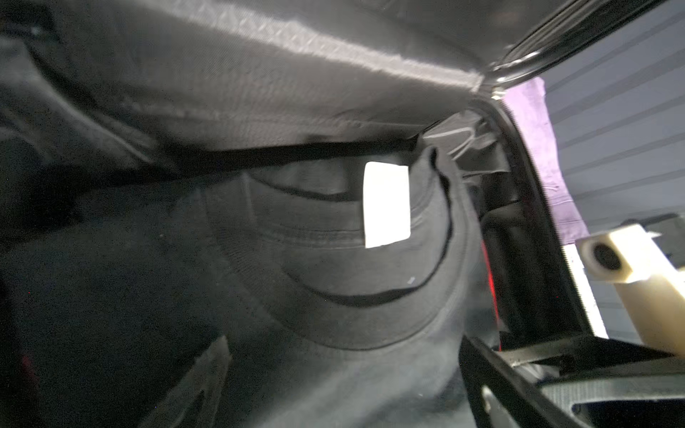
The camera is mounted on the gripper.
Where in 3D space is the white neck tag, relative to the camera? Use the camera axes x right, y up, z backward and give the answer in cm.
(2.7, 2.1, -14.7)
